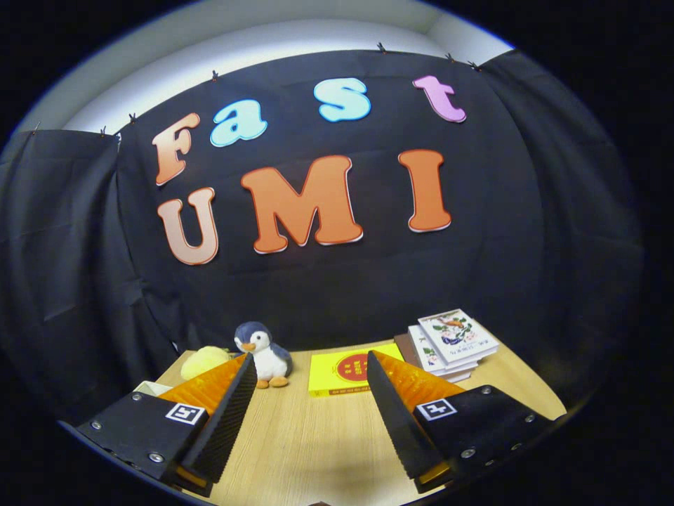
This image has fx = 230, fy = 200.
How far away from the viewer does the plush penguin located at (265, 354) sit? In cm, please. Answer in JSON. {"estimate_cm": 52.1}
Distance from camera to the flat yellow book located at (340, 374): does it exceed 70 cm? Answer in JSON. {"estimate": false}
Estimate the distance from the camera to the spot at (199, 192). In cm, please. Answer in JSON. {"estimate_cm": 68.5}
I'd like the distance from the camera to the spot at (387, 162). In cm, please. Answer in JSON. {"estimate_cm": 64.0}
